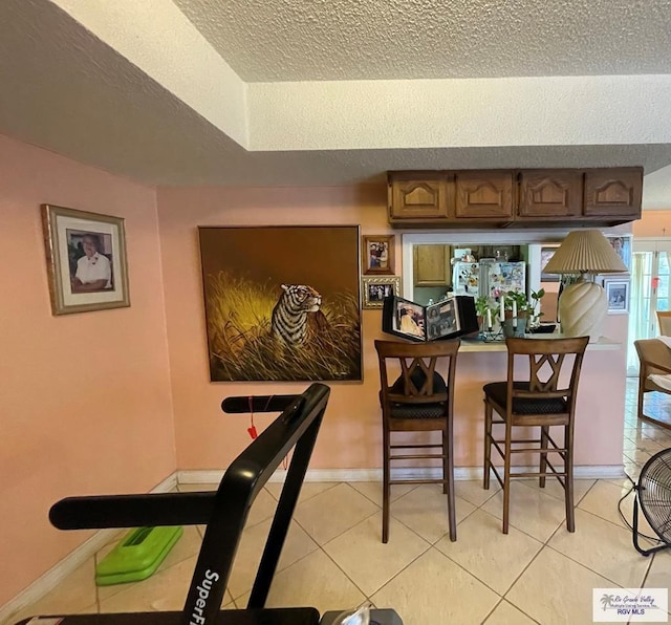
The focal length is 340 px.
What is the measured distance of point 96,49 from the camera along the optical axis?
37.4 inches

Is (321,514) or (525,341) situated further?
(321,514)

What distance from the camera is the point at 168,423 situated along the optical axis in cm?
250

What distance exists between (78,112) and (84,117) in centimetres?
4

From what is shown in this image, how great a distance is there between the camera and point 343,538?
1979mm

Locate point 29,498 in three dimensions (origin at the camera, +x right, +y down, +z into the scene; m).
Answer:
(-1.42, 0.87, 1.60)

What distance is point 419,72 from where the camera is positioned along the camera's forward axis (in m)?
1.55

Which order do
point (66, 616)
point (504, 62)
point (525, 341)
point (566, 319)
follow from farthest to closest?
point (566, 319), point (525, 341), point (504, 62), point (66, 616)

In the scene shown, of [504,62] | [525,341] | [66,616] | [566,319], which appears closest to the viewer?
[66,616]

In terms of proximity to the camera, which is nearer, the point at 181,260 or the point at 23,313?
the point at 23,313

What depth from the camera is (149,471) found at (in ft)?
7.60

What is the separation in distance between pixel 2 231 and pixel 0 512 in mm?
1220

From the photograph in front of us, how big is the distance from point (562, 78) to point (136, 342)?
275 cm

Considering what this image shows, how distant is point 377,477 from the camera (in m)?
2.52

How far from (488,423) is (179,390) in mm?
2163

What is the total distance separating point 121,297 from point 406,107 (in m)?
1.92

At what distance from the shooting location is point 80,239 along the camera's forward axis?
5.93ft

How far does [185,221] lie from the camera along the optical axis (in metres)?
2.38

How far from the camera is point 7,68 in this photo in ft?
3.31

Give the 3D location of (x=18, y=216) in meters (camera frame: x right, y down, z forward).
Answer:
(-1.42, -0.43, 1.54)

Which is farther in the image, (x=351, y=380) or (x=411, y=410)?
(x=351, y=380)

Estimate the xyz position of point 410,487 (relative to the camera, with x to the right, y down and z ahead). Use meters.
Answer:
(0.53, 1.23, 2.42)

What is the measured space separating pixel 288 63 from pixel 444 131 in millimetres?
765
